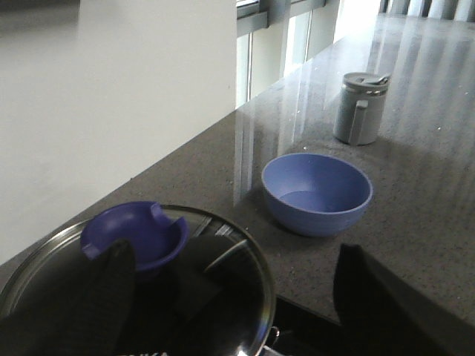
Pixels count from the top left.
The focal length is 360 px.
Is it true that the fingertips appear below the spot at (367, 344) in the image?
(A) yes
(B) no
B
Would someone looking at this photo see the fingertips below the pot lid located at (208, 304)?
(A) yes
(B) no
B
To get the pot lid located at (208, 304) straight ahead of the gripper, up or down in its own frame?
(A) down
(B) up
A
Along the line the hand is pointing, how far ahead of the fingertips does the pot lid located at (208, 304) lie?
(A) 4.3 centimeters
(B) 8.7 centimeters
B
